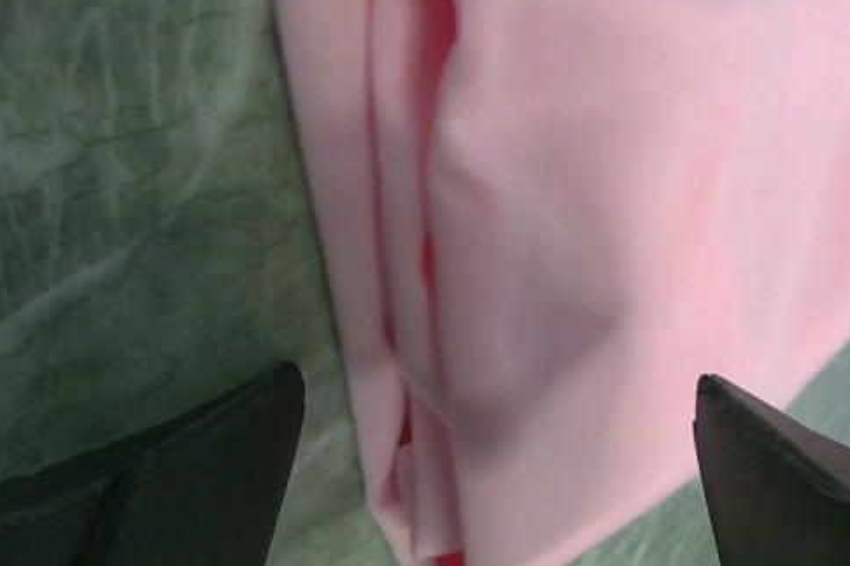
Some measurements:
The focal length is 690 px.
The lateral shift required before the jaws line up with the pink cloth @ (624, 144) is 0.027 m to the right.
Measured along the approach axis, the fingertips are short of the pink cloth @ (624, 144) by 0.037 m.
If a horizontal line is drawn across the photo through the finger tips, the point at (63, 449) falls below it.
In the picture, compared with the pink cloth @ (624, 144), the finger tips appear lower.
